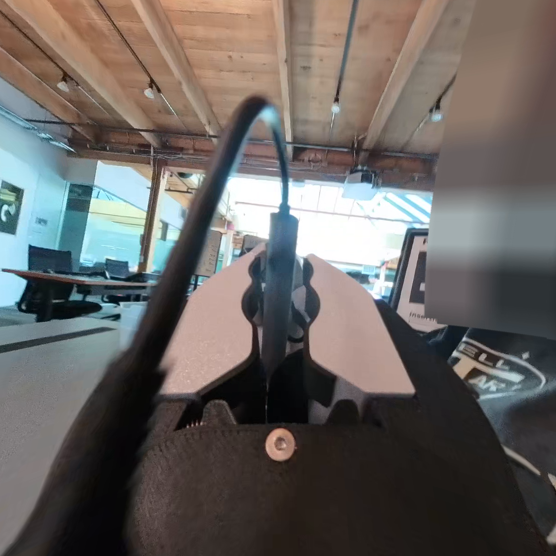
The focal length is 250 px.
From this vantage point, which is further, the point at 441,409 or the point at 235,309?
the point at 235,309

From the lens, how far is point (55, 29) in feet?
8.591

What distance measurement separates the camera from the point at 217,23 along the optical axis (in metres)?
2.458

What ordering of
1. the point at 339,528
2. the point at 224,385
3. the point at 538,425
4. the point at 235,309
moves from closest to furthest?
1. the point at 339,528
2. the point at 224,385
3. the point at 235,309
4. the point at 538,425

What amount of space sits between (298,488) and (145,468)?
0.093 ft

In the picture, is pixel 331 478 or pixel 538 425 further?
pixel 538 425

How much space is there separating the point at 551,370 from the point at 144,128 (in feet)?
17.273

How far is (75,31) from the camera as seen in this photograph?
9.147 feet

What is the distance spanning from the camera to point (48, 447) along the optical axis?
0.237 m

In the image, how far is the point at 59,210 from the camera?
4888mm

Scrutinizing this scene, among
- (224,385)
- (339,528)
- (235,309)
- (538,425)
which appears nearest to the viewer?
(339,528)

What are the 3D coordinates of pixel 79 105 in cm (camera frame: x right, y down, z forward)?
(-326.9, -284.8, 410.7)

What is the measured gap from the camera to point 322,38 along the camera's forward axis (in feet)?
8.054

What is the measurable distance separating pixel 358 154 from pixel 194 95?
8.648 ft

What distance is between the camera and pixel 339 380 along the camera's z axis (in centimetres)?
6.6

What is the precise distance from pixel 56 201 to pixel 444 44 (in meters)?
6.382

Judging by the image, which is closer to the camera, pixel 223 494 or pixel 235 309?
pixel 223 494

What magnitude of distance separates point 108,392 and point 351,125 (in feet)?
14.460

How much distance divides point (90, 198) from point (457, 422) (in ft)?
20.725

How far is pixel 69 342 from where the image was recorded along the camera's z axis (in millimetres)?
554

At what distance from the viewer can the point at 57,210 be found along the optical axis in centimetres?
482.8

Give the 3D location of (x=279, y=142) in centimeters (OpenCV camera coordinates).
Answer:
(0.1, -5.7, 10.3)

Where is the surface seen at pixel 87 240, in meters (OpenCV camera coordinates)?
(-3.753, -0.746, 4.964)
